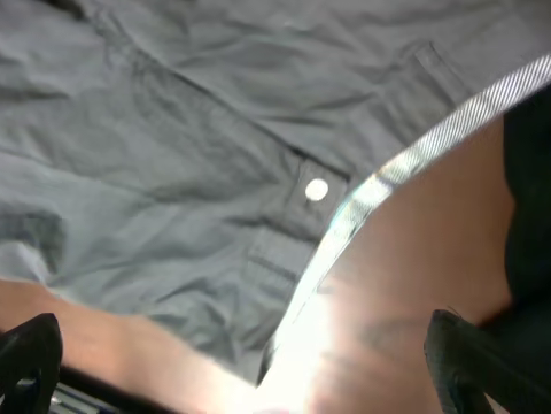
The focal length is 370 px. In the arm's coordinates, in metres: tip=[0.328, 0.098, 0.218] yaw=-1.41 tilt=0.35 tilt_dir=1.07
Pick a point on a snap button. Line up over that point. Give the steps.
Snap button: at (317, 189)
Where the gripper would land: (317, 190)
Error right in the picture ≈ -0.001 m
Error up in the picture ≈ 0.002 m
Picture right, in the arm's axes = (cos(yaw), sin(yaw)) = (cos(-1.41), sin(-1.41)) = (0.160, -0.987)
Picture up, in the arm's axes = (-sin(yaw), cos(yaw)) = (0.987, 0.160)
Move = error right * picture right + error up * picture up = -0.001 * (0.160, -0.987) + 0.002 * (0.987, 0.160) = (0.002, 0.001) m
New position = tip + move = (0.328, 0.098) + (0.002, 0.001) = (0.330, 0.099) m
Length of the move = sqrt(0.002^2 + 0.001^2) = 0.002 m
Lined up to begin with (within 0.02 m)? 0.002 < 0.02, so yes
